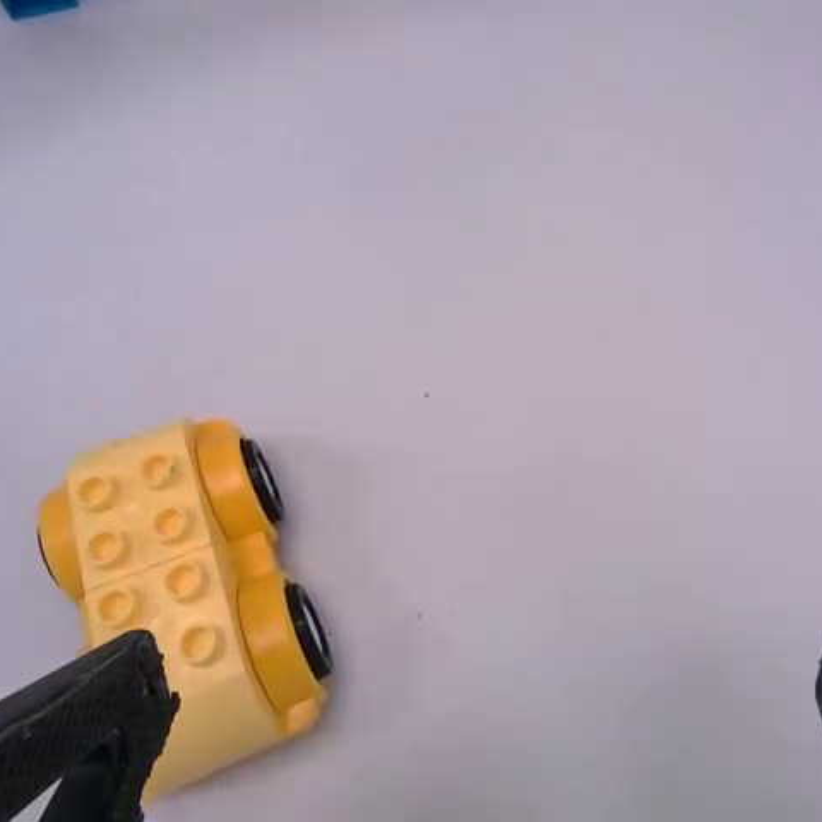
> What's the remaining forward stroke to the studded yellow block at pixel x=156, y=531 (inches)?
2.6 in
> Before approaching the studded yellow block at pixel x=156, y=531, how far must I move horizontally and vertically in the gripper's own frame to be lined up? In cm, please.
8.3 cm left and 2.5 cm down
